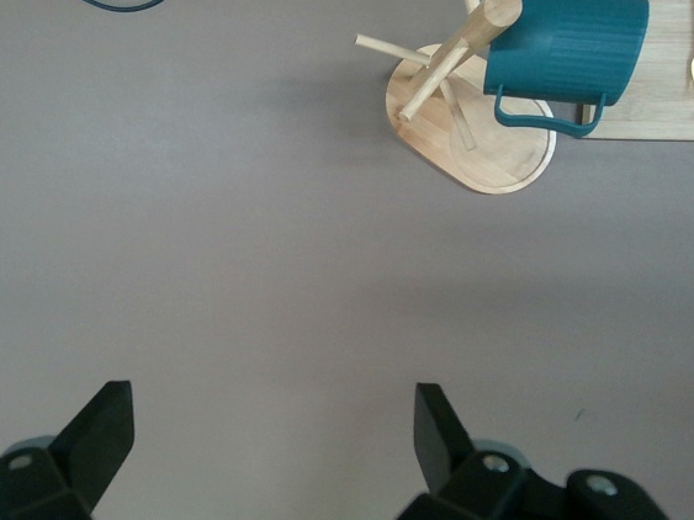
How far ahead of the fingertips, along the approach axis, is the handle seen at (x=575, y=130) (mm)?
226 mm

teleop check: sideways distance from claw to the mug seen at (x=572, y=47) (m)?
0.20 m right

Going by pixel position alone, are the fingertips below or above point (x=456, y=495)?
above

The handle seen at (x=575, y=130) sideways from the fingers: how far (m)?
0.23 m right

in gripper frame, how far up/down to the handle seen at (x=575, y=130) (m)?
0.12 m up

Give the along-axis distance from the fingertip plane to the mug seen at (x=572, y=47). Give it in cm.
18 cm

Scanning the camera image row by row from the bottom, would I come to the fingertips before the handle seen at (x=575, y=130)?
yes

